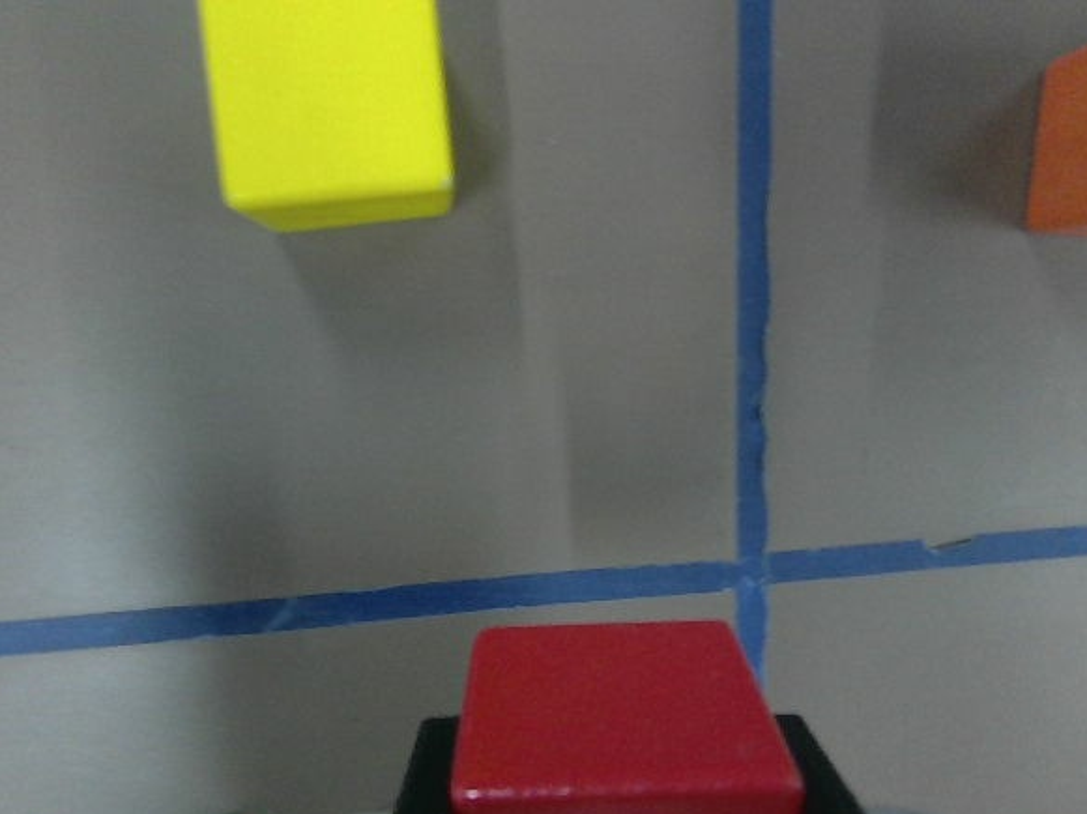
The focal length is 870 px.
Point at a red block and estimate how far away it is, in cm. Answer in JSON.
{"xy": [625, 771], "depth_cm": 12.6}
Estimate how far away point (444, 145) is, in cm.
19.1
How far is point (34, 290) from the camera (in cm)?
23.2
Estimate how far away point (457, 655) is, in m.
0.26
